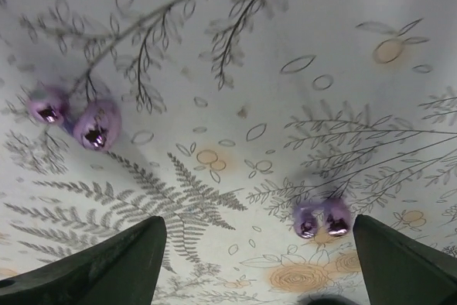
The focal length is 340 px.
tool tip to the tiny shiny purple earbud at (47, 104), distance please Roughly 9.2 cm
